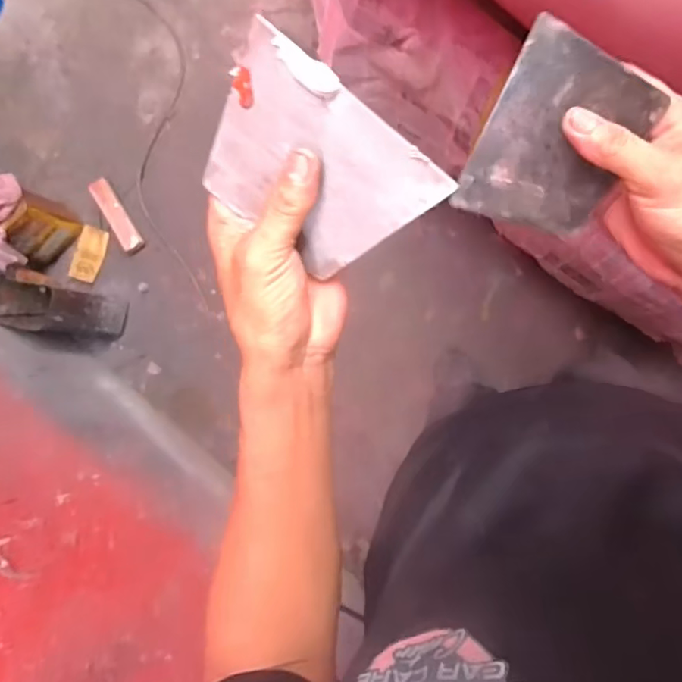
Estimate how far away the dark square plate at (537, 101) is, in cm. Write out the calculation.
Endpoints: (565, 23), (473, 213)
Real span ≈ 12.7 cm
Apparent span = √((565 − 473)² + (213 − 23)²) = 211 px
Focal length ≈ 550 px
Distance = focal length × real span / apparent span = 550 × 12.7 / 211 = 33.1 cm
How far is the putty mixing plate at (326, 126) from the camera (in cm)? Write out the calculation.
Endpoints: (252, 20), (449, 197)
Real span ≈ 15.0 cm
Apparent span = √((449 − 252)² + (197 − 20)²) = 265 px
Distance = focal length × real span / apparent span = 550 × 15.0 / 265 = 31.1 cm
